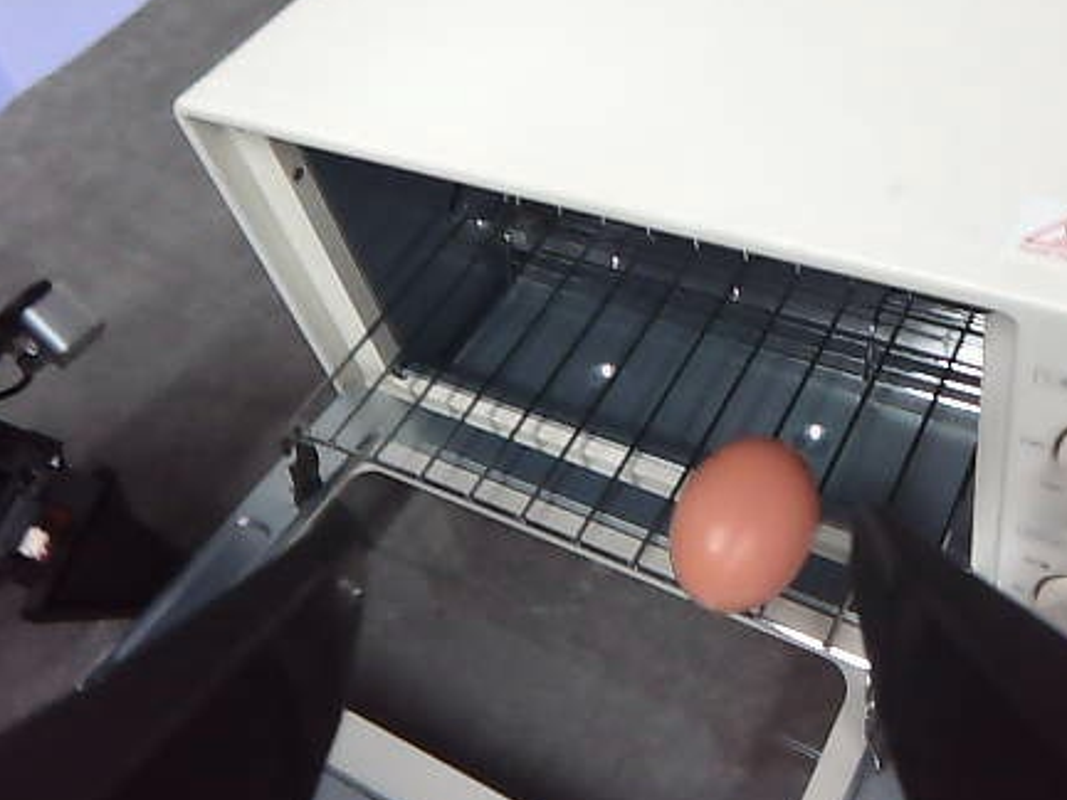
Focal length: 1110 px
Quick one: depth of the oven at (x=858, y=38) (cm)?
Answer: 34.5 cm
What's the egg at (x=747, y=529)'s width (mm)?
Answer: 46 mm
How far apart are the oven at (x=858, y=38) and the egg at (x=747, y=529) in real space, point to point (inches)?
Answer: 6.1 in
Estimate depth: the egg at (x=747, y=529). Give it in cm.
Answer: 33.8 cm
